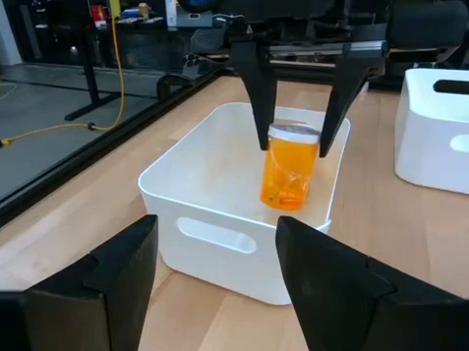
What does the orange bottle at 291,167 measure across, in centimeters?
I'd put it at 3.8 cm.
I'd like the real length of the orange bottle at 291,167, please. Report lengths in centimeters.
It measures roughly 7.4 cm.
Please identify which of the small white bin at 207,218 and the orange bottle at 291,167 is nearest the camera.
That would be the small white bin.
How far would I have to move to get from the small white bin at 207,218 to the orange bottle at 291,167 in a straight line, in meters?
roughly 0.092 m
